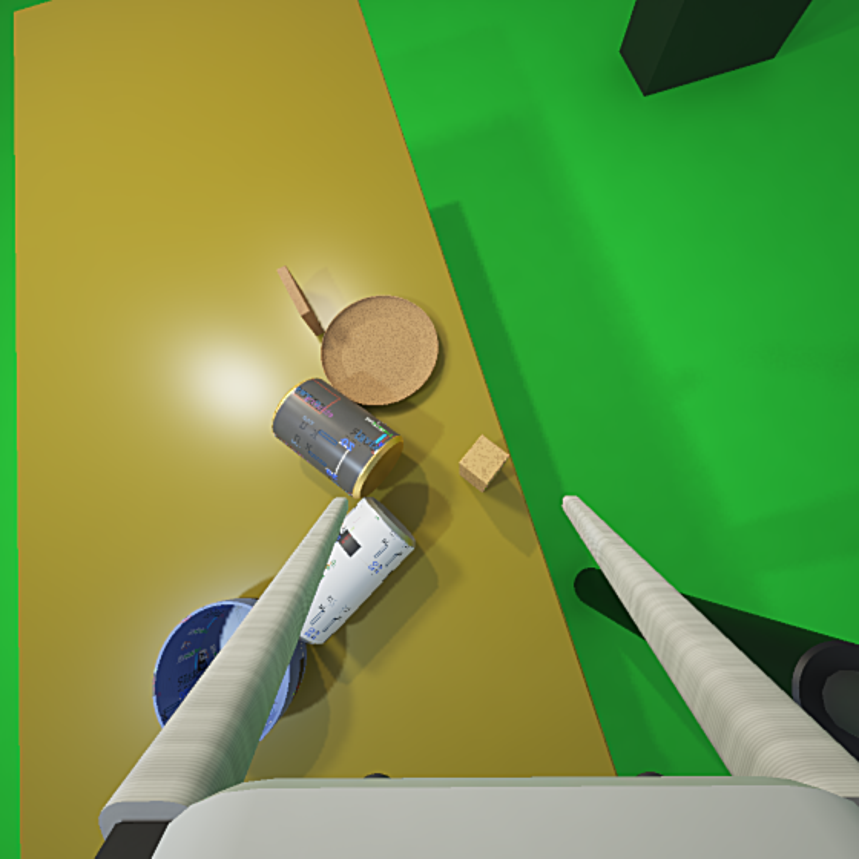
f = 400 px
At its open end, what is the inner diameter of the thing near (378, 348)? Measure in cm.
12.9
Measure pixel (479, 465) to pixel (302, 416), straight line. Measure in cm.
16.5
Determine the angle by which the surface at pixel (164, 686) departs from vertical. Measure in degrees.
2
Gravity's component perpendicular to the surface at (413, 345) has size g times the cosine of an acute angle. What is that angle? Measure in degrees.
3
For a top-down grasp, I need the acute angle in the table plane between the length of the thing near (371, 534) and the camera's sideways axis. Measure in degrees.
46
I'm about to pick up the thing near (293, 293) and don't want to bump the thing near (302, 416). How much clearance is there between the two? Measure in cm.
7.2
